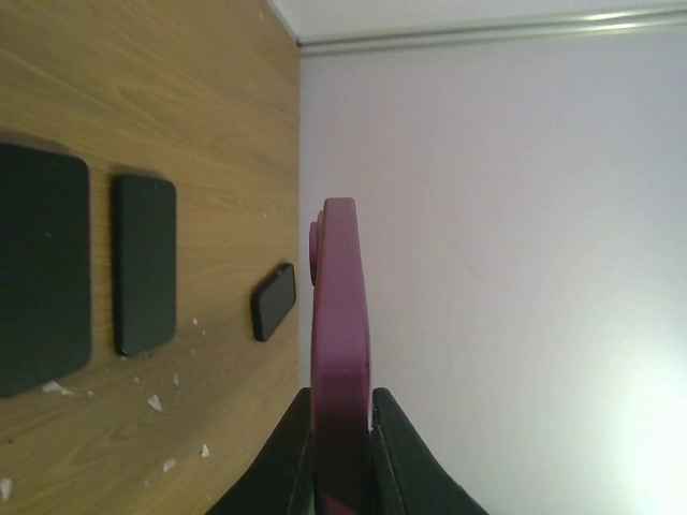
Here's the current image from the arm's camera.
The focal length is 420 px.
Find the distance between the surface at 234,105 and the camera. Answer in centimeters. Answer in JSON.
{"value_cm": 51.4}
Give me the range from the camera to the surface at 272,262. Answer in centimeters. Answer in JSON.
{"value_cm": 65.0}
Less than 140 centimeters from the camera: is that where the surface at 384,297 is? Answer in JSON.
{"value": true}
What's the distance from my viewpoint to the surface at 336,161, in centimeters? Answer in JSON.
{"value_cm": 81.3}
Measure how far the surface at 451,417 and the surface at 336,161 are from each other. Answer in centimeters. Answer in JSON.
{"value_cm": 53.6}
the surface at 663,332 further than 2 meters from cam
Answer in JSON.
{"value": false}
